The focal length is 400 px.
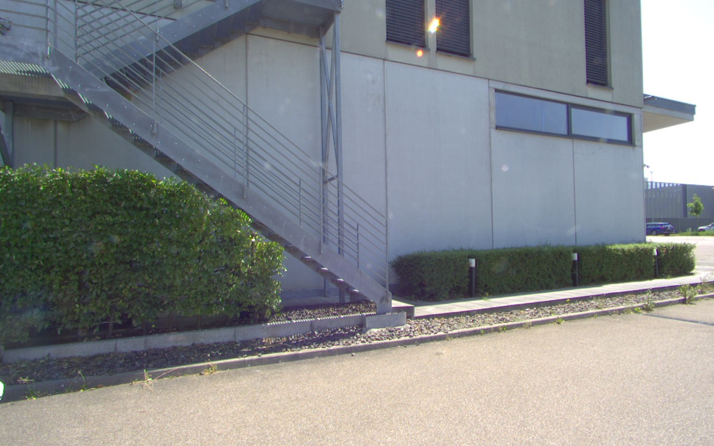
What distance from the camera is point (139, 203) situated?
14.9 feet

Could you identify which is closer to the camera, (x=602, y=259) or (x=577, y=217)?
(x=602, y=259)

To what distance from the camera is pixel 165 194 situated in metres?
4.61

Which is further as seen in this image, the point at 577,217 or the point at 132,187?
the point at 577,217

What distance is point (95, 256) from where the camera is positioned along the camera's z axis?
4365 millimetres

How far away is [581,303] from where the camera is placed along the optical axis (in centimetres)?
739

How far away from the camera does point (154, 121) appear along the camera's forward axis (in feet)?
15.3

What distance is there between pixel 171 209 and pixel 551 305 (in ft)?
21.1

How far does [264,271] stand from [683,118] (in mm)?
14844

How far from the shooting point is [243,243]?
4967 millimetres

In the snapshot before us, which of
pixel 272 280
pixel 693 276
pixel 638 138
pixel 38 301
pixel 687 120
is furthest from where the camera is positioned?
pixel 687 120

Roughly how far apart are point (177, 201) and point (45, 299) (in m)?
1.63

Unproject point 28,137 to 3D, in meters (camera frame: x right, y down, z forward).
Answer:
(-4.97, -1.24, 6.04)

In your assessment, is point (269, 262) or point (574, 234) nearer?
point (269, 262)

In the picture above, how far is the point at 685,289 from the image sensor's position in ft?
26.2

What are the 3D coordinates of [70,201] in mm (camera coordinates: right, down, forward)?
(-3040, -218, 4224)

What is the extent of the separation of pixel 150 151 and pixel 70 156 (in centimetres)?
173

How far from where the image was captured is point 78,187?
14.2 ft

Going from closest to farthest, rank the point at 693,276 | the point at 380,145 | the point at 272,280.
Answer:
the point at 272,280 → the point at 380,145 → the point at 693,276

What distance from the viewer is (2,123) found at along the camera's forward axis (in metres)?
5.39

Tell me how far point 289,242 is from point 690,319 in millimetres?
6771

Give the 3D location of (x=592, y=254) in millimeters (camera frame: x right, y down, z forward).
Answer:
(5357, 690, 9088)

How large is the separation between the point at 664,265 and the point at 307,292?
30.7 ft
